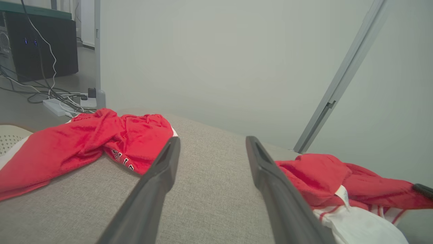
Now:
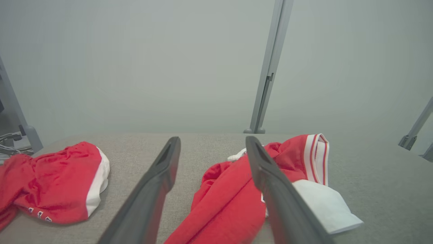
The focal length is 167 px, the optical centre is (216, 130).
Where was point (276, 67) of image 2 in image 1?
[340, 97]
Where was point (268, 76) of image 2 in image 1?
[328, 103]
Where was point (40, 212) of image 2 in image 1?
[126, 159]
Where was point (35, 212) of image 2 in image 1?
[122, 158]
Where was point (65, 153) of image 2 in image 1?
[144, 118]
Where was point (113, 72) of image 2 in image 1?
[185, 64]
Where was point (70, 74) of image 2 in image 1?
[150, 56]
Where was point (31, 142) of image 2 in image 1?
[98, 104]
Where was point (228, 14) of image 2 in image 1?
[306, 34]
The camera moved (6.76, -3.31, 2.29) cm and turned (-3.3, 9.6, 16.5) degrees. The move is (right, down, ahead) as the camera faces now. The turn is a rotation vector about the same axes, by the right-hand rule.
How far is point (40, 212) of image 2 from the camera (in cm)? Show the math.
Match in image 1: (126, 159)
Lens distortion: too large to triangulate
Depth ≈ 19.5 cm
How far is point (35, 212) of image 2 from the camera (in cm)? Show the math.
Match in image 1: (122, 158)
Lens distortion: too large to triangulate
Depth ≈ 19.4 cm
